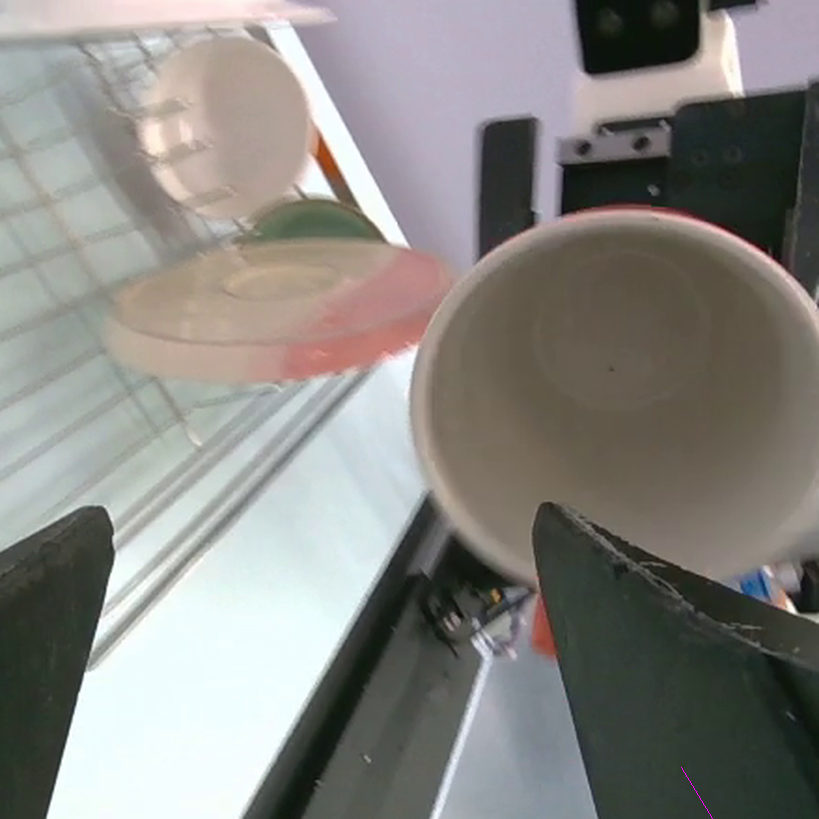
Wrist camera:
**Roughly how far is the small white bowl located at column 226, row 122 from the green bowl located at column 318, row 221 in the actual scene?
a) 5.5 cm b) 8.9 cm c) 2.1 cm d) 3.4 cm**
b

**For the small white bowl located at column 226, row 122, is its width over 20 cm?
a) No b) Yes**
a

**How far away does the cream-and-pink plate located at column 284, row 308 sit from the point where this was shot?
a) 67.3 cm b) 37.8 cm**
b

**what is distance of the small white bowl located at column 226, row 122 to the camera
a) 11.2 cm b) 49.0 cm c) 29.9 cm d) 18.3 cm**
b

